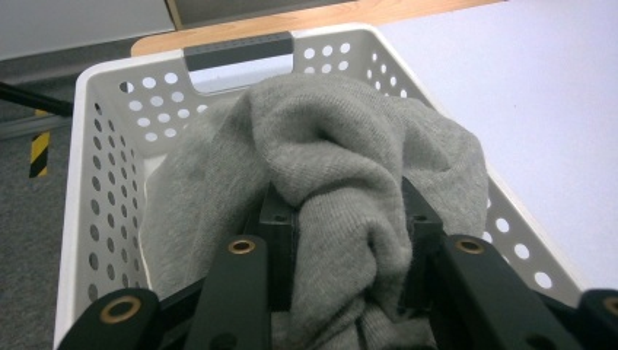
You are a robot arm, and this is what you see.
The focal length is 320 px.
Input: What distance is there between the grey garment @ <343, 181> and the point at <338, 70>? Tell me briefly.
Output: approx 0.206 meters
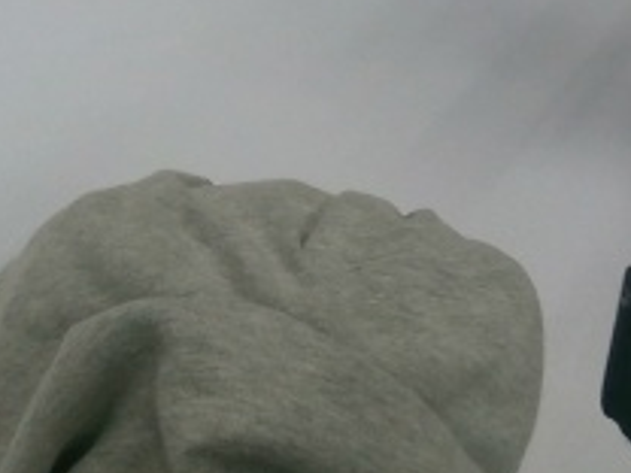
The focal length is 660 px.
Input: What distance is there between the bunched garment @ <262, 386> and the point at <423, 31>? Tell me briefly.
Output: approx 0.317 meters
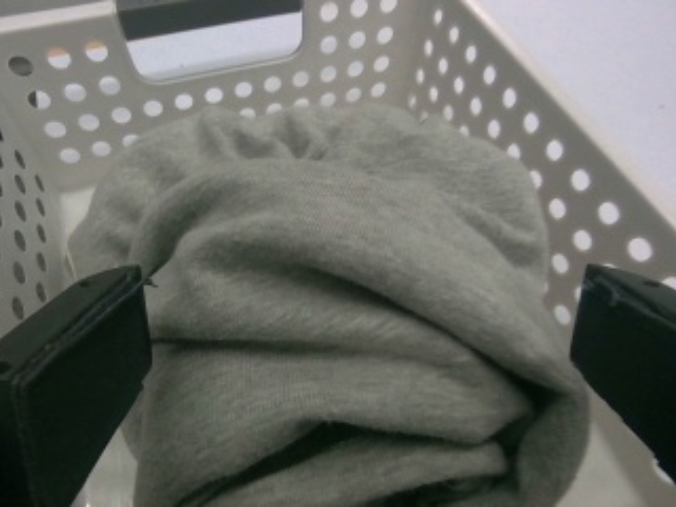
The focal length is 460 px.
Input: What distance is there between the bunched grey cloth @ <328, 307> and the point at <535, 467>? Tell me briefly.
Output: approx 0.048 meters
